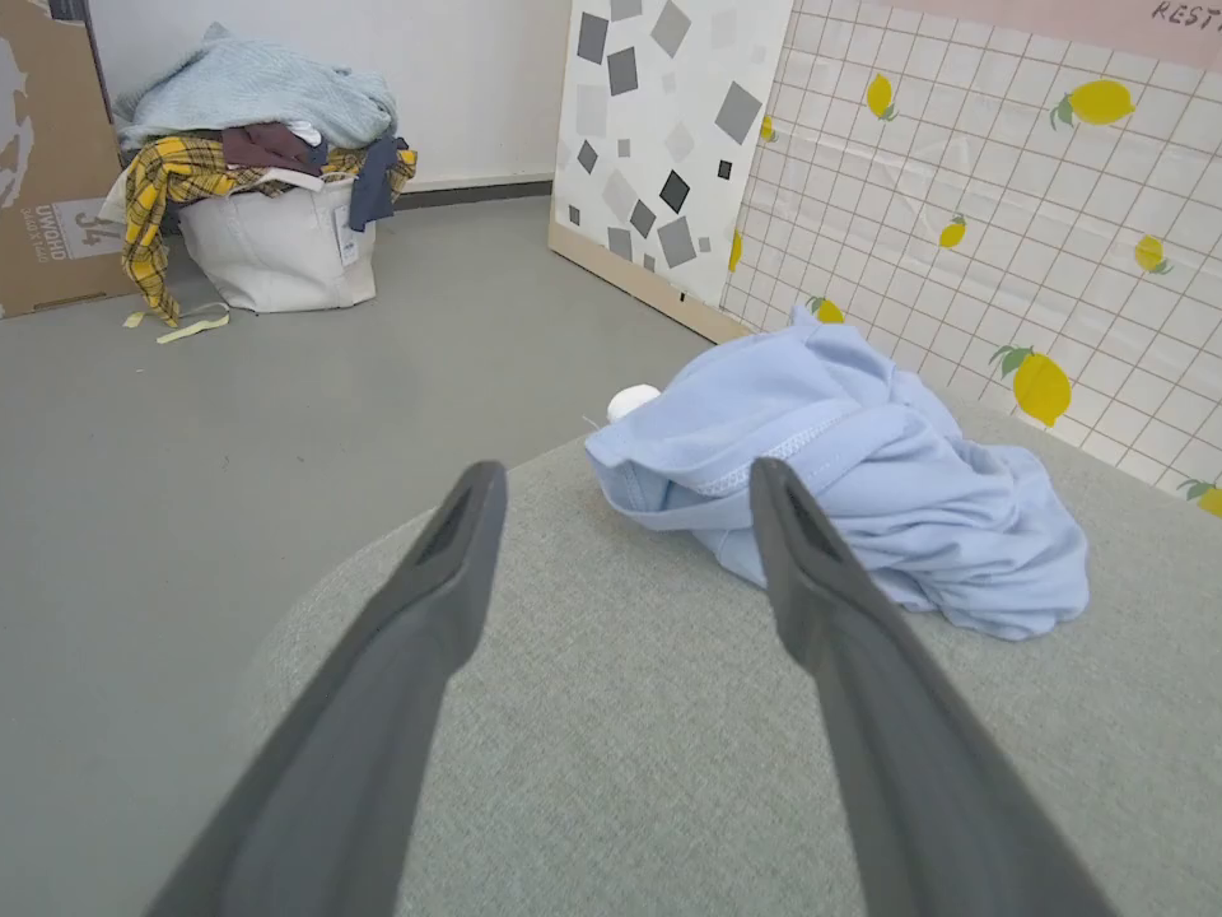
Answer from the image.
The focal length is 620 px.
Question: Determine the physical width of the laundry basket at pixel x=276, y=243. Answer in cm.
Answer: 21.9 centimeters

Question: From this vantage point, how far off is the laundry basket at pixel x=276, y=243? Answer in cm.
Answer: 112.9 centimeters

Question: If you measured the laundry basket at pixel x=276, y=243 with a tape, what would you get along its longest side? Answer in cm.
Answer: 32.5 centimeters

